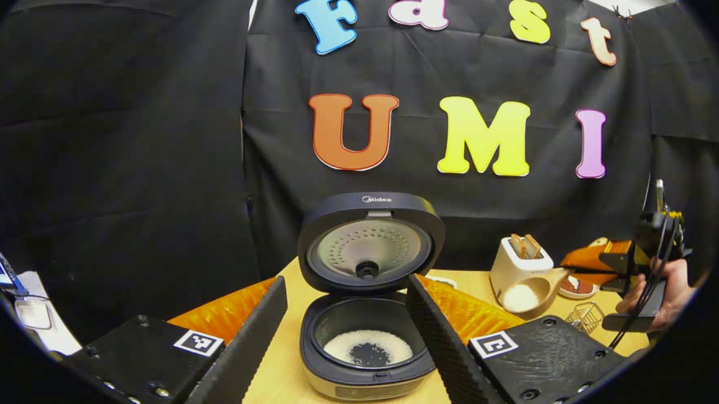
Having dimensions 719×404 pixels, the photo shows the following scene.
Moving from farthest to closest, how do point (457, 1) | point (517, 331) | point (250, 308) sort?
point (457, 1), point (250, 308), point (517, 331)

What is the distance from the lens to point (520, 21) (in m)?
0.590

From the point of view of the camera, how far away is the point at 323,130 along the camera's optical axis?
2.842 feet

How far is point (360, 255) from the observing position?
41.3 centimetres

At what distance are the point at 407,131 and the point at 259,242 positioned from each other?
77.5 cm

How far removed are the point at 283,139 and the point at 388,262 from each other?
67.5 cm

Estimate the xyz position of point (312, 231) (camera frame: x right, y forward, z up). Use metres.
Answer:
(-0.062, 0.340, -0.045)

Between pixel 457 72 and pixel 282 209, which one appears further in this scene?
pixel 282 209

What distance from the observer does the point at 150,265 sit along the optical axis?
620 millimetres

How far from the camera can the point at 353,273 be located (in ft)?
1.437

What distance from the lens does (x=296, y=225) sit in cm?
99.7

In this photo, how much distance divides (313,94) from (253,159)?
36.4 centimetres

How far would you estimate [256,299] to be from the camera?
11.9 cm

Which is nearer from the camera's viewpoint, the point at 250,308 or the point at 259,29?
the point at 250,308

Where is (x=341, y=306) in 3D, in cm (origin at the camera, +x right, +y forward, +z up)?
(-3.0, 42.9, -21.2)

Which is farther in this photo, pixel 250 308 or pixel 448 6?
pixel 448 6

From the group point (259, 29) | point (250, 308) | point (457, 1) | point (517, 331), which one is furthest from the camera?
point (259, 29)

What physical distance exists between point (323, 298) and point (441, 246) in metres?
0.234

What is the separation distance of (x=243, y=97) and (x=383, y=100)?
0.536 metres

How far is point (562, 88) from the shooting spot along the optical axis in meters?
0.647

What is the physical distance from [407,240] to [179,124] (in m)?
0.762

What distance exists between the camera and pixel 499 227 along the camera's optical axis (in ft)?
2.751

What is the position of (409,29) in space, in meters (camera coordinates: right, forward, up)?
(0.180, 0.706, 0.669)
